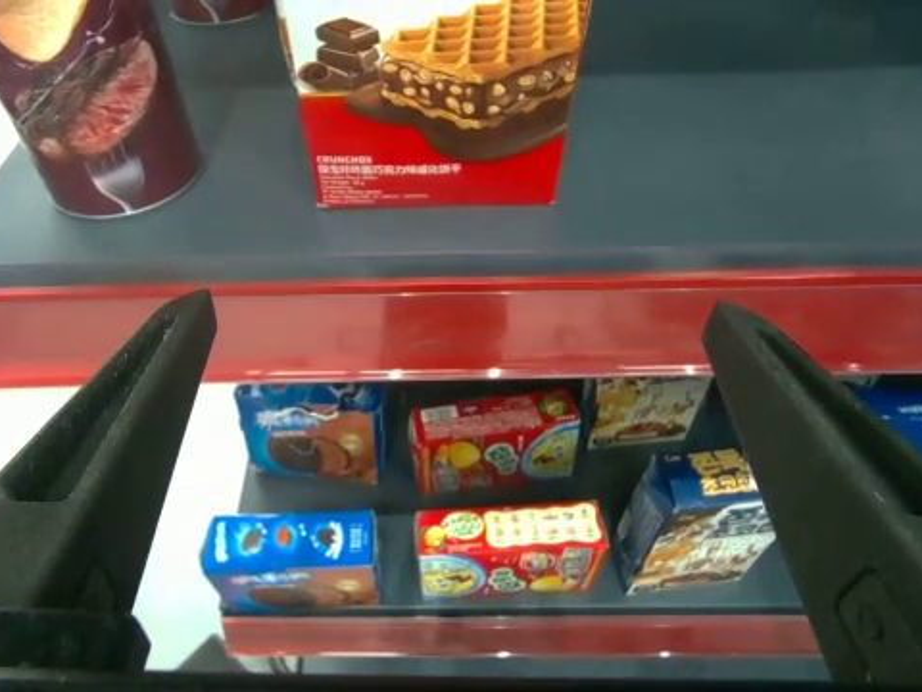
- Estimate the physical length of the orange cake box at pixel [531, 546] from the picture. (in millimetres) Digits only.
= 149
